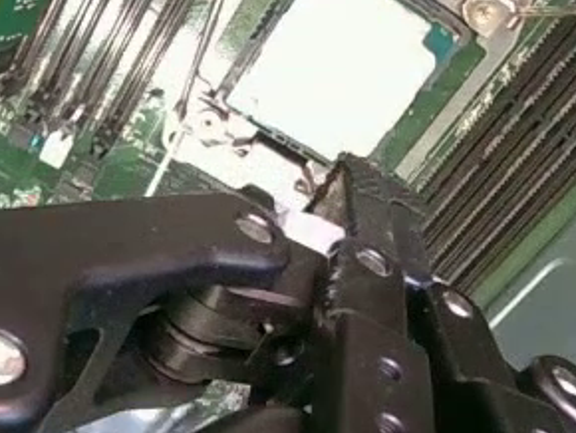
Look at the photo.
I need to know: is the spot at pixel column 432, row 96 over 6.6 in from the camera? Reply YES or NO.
YES

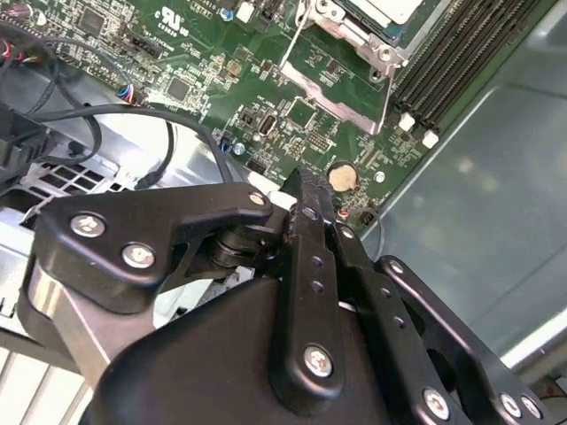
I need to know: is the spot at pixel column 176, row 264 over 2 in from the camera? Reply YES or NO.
YES

